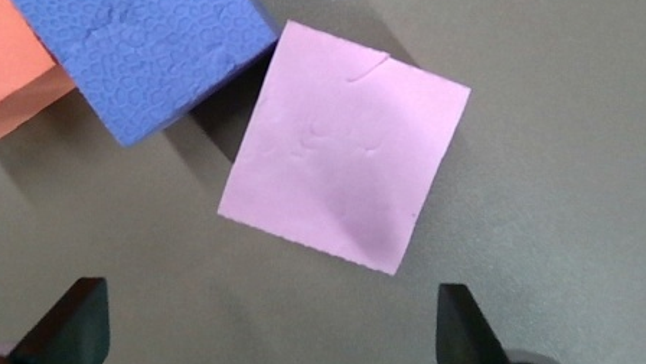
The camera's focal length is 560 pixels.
Suppose the image is cut down the middle and the two halves trade places. Would the purple block at <144, 7> then sit in the right-hand half? -> yes
If the arms must not cross, with one working from the image's left and the other from its right, which object goes to the right arm, the purple block at <144, 7> or the pink block at <346, 148>? -> the pink block
